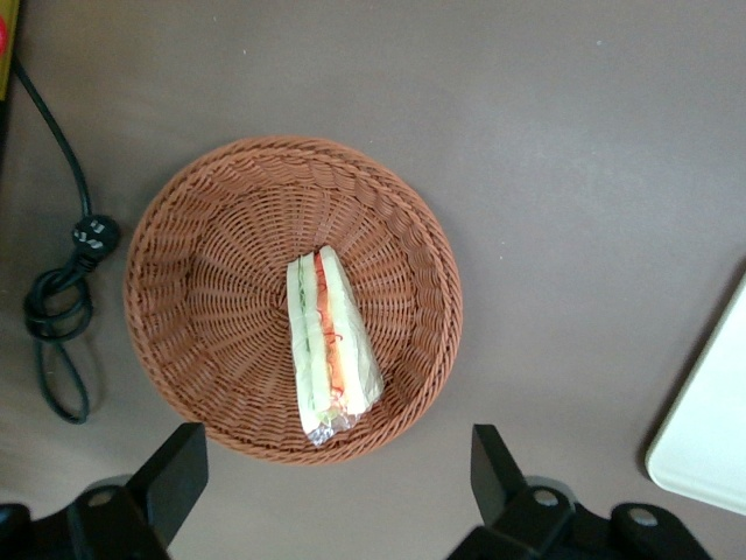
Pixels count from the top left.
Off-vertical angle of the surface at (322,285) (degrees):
45
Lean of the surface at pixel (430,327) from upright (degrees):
25
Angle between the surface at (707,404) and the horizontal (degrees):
1
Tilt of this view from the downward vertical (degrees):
13
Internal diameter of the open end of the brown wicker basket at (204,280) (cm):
27.3
